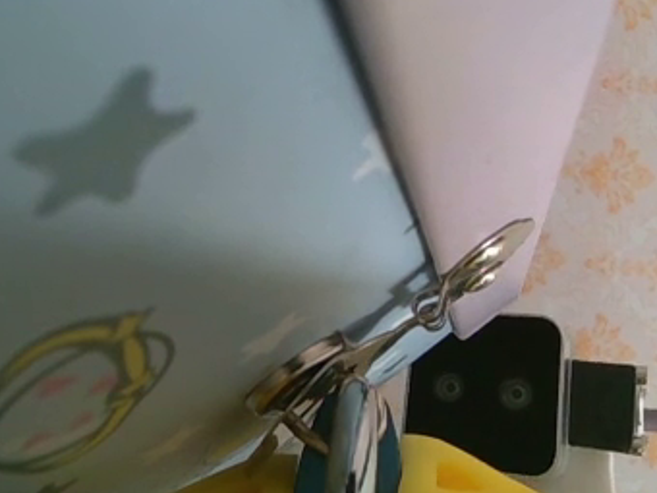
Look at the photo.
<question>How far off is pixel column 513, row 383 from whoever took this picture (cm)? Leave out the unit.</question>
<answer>20.4</answer>
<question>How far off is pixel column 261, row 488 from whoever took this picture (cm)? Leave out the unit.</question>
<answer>8.1</answer>
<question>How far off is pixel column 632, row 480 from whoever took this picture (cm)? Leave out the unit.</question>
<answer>61.9</answer>
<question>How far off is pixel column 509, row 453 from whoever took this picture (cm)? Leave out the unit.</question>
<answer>20.0</answer>
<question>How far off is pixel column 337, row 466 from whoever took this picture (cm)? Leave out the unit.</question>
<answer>7.0</answer>
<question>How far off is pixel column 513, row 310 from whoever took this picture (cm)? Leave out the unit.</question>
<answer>62.4</answer>
